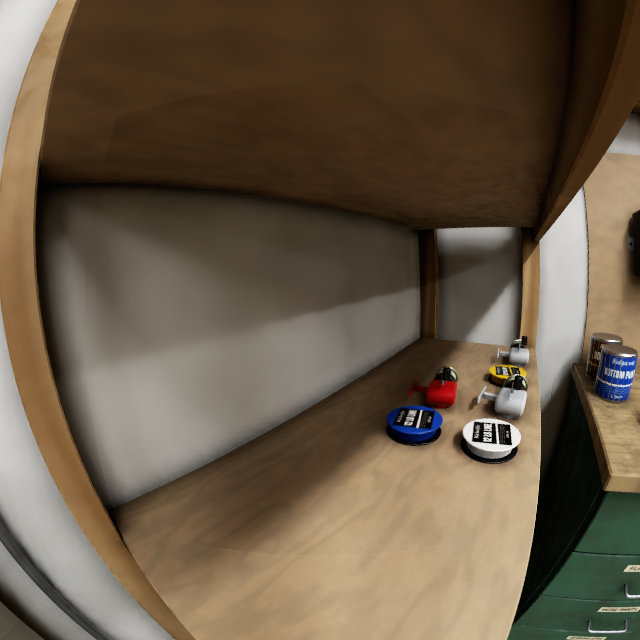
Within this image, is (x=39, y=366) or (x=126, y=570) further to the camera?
(x=126, y=570)

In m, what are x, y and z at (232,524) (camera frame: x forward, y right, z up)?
(0.269, -0.097, -0.226)

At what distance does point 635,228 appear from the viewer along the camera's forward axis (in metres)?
0.511

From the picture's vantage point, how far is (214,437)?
15.55 inches

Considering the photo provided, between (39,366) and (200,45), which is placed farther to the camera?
(39,366)

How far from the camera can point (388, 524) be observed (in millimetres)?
263

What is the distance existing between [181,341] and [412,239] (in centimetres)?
81.4

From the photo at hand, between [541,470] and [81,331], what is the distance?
1.385 meters

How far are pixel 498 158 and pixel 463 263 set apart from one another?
76.5 centimetres

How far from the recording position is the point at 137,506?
0.274 meters

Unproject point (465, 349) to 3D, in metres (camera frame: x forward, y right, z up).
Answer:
(0.854, 0.452, -0.092)

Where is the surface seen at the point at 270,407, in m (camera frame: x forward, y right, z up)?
(0.483, -0.083, -0.146)

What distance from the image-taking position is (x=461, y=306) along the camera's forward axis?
38.69 inches

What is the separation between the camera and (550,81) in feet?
0.331

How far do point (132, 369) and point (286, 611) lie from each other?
297 millimetres

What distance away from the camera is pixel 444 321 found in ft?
3.386

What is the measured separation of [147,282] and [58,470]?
9.03 inches

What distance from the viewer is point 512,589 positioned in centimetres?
14.5

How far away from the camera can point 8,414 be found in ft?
0.574

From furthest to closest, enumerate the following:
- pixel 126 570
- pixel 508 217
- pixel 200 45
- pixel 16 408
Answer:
pixel 508 217 → pixel 126 570 → pixel 16 408 → pixel 200 45

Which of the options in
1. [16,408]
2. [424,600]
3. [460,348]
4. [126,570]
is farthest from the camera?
[460,348]

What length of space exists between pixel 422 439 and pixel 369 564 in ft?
0.764

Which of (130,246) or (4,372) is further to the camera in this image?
(130,246)
